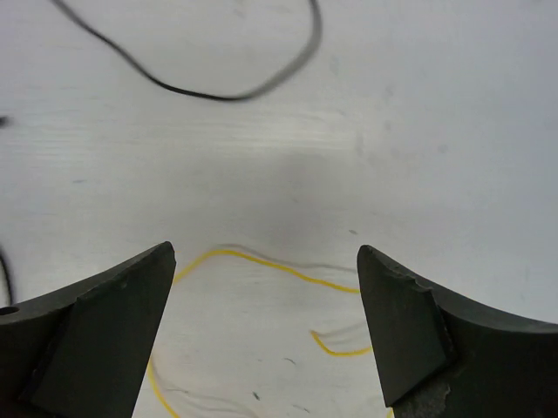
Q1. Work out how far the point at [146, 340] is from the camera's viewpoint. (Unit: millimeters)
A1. 117

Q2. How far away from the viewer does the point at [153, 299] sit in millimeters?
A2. 124

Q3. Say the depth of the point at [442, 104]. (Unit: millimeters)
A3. 239

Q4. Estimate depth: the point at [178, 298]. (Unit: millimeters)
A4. 279

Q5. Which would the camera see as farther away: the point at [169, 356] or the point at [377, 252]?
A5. point at [169, 356]

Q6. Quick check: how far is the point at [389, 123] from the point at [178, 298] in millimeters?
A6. 213

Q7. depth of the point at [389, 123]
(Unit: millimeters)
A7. 243

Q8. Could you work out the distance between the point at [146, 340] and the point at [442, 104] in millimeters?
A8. 236

